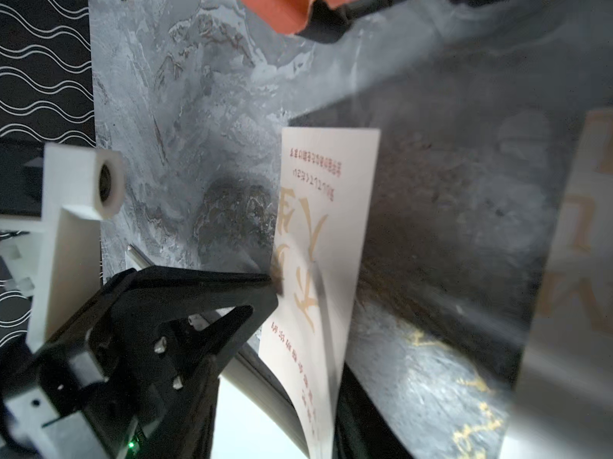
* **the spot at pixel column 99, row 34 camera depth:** 34.0 centimeters.
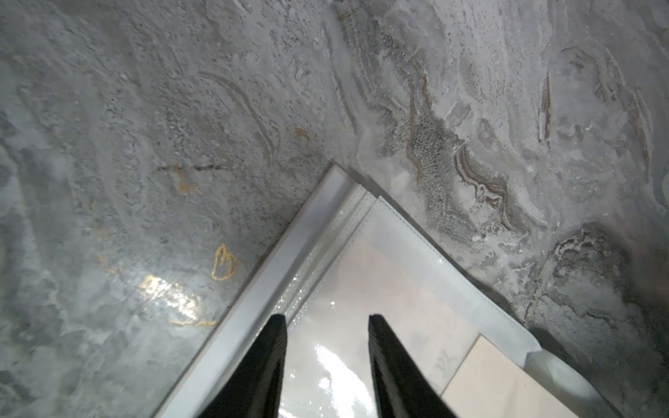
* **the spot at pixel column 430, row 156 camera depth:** 15.2 centimeters.
